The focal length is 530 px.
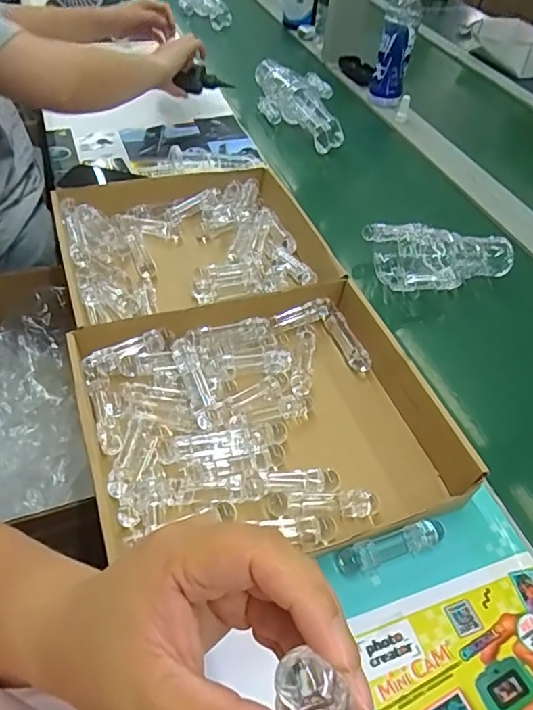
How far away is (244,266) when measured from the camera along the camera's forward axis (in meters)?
0.679

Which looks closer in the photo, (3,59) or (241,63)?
(3,59)

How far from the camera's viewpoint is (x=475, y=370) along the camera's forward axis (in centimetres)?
82.8

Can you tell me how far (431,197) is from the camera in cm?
120.4

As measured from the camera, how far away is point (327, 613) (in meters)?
0.162

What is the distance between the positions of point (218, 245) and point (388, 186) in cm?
65.9

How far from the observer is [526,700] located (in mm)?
388

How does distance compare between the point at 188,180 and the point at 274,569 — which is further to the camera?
the point at 188,180

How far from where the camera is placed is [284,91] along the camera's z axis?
3.346ft

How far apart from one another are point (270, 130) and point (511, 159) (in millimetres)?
793

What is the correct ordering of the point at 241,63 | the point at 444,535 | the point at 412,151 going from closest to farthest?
the point at 444,535, the point at 412,151, the point at 241,63

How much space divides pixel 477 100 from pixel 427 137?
49.4 centimetres

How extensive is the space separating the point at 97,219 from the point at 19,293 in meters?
0.200

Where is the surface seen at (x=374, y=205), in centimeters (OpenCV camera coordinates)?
(26.1, -36.3, 128.5)

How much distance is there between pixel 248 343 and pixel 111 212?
309 millimetres

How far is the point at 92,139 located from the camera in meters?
0.952

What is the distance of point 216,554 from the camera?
173 mm

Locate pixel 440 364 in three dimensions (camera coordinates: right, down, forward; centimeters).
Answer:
(27.4, 1.5, 83.4)

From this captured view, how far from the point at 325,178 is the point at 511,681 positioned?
110.6cm

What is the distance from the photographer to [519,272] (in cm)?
72.9

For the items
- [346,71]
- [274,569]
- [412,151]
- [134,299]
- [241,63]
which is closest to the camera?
[274,569]

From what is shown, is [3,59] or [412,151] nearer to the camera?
[3,59]

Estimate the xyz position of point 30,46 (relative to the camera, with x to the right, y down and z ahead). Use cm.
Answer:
(-30.2, -39.6, 68.1)
